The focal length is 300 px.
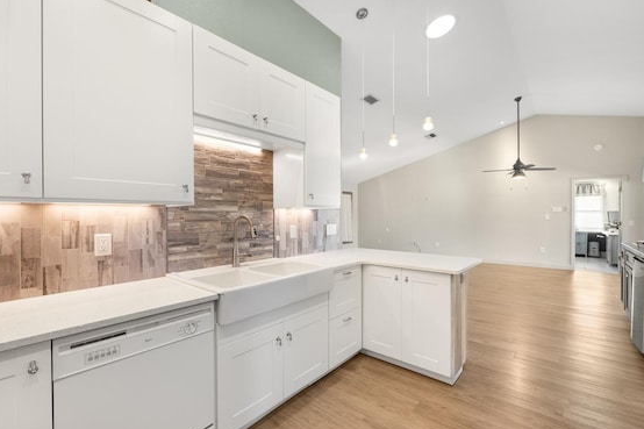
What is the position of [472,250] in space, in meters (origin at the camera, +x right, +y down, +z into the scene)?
(3.95, 0.95, 7.80)

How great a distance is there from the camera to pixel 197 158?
2126mm

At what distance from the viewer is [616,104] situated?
5411 millimetres

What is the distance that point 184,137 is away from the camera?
175 centimetres

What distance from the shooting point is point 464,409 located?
6.53 ft

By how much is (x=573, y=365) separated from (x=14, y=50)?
4.15m

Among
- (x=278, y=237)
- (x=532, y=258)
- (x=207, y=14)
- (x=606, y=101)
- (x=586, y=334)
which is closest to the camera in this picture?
(x=207, y=14)

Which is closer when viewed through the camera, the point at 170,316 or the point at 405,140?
the point at 170,316

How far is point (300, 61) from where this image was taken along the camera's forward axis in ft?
9.34

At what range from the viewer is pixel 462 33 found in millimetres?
3395

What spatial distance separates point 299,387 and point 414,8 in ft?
11.5

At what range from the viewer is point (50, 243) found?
5.03ft

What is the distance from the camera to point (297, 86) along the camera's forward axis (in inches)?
95.7

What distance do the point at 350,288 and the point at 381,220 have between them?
7222 millimetres

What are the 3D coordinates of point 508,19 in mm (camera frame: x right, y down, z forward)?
(2058, -2149, 3300)

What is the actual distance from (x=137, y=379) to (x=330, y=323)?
134 centimetres

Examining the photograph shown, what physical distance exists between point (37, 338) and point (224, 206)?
137 cm

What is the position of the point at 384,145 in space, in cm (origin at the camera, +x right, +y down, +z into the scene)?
(132, -144, 633)

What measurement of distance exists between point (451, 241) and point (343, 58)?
613 cm

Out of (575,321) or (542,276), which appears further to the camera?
(542,276)

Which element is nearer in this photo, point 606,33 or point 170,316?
point 170,316

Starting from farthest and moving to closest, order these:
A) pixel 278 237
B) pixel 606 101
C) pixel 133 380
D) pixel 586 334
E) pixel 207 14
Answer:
1. pixel 606 101
2. pixel 586 334
3. pixel 278 237
4. pixel 207 14
5. pixel 133 380

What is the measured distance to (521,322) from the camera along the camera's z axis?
11.6ft
